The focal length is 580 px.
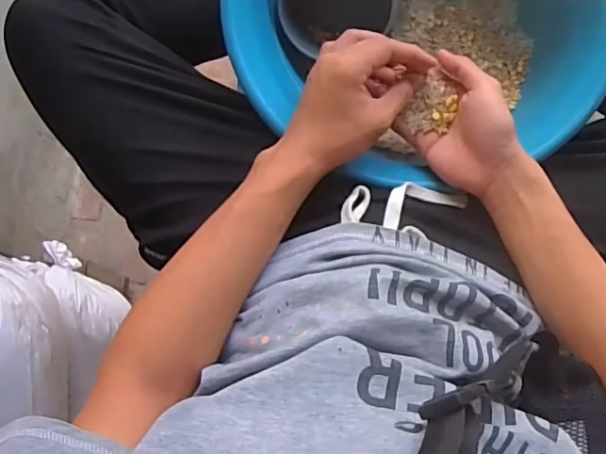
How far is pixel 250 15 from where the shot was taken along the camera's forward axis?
1.725ft

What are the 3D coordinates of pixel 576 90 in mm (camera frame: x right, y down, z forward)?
(249, -127, 481)

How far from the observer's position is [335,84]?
45.7cm

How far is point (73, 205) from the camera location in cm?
118.4

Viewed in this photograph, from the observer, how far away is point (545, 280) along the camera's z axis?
43.5 centimetres

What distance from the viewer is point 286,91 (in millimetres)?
537

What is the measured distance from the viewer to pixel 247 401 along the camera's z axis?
334mm

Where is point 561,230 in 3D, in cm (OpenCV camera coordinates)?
(20.8, 0.5, 43.4)

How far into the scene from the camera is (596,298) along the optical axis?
412mm

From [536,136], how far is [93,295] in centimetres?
68.9

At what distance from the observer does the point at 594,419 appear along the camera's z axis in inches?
15.29

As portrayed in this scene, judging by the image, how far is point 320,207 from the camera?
481mm

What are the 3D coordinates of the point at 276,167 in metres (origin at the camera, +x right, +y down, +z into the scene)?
(-0.022, -0.047, 0.463)
